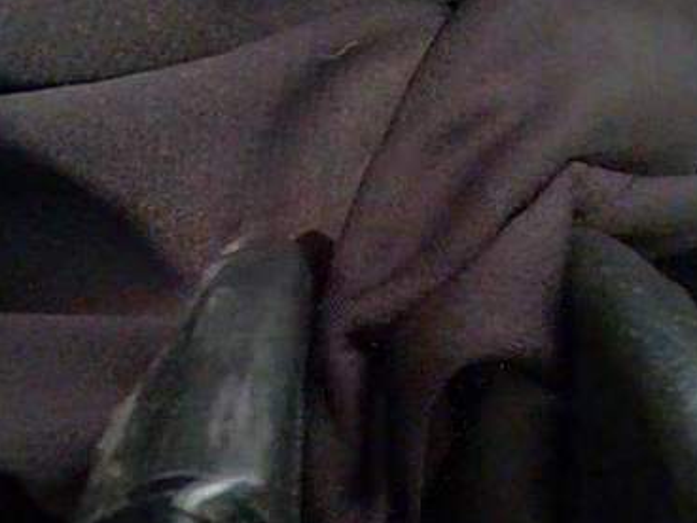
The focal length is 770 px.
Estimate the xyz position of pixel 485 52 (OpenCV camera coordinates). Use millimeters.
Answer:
(17, -26, 96)

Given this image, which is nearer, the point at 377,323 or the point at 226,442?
the point at 226,442

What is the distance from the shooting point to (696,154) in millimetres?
111

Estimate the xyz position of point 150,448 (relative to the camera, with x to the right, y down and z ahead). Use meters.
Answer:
(-0.016, 0.015, 0.062)

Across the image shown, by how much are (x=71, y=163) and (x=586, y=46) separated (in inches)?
2.60

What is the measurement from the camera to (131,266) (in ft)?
0.30

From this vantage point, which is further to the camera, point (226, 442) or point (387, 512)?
point (387, 512)

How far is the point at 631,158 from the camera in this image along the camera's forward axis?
0.334ft

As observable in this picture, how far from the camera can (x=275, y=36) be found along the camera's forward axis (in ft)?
0.32

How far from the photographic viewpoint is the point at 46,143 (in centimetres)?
8.5

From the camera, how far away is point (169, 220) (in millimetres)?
91

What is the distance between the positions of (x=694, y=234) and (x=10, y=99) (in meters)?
0.09

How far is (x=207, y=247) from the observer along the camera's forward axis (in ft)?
0.30

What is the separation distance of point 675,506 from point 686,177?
6.0 centimetres

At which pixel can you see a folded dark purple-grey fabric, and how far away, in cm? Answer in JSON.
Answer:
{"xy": [264, 97], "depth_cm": 9.5}

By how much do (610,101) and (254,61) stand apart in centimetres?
4.5

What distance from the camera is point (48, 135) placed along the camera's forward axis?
0.277 feet
